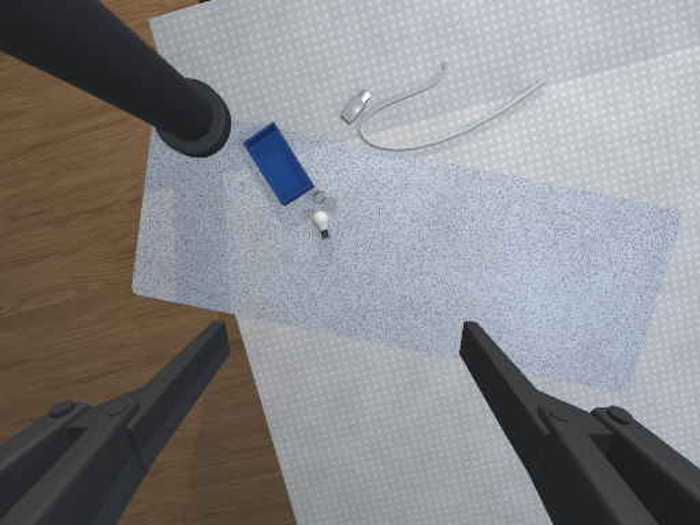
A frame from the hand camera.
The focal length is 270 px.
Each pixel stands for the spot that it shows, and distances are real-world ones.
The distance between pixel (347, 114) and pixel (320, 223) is 14 centimeters.
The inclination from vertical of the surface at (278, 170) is 90 deg.
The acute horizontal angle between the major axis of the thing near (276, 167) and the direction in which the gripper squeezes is 58 deg.
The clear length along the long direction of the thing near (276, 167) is 8 centimeters.
